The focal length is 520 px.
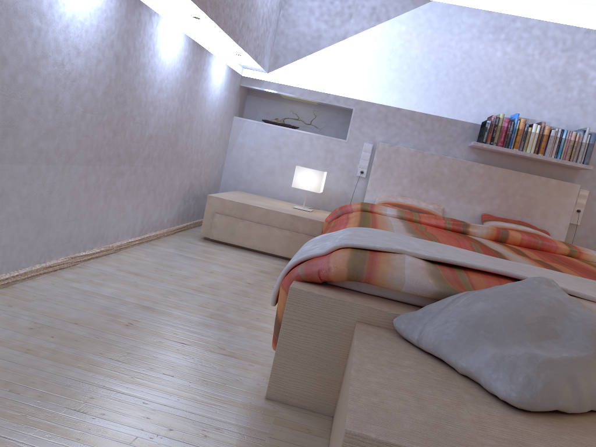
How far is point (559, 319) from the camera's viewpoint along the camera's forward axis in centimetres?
134

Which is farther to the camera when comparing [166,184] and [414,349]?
[166,184]

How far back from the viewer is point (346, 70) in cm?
439

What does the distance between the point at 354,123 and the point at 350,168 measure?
38 cm

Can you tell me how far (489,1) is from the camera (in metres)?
4.18

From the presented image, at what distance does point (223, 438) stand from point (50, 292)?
1116 millimetres

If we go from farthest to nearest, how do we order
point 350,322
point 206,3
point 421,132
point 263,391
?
1. point 421,132
2. point 206,3
3. point 263,391
4. point 350,322

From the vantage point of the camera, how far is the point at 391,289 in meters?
1.58

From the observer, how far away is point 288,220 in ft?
11.9

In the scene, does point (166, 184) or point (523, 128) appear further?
point (523, 128)

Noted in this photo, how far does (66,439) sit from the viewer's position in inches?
46.2

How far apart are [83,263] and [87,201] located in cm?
31

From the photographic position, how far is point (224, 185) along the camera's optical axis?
464 cm

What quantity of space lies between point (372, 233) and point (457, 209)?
99.2 inches

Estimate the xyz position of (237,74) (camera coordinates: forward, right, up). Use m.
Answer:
(4.36, -0.51, 1.26)

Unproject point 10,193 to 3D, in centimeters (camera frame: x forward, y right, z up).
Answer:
(193, -108, 11)

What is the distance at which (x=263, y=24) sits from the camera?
3990mm

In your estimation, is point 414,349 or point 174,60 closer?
point 414,349

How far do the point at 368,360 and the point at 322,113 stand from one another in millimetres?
3779

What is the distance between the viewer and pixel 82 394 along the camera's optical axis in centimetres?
137

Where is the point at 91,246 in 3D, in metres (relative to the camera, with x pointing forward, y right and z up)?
(2.62, -1.05, -0.12)

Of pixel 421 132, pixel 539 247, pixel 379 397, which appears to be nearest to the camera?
pixel 379 397

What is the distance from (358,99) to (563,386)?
11.6 feet
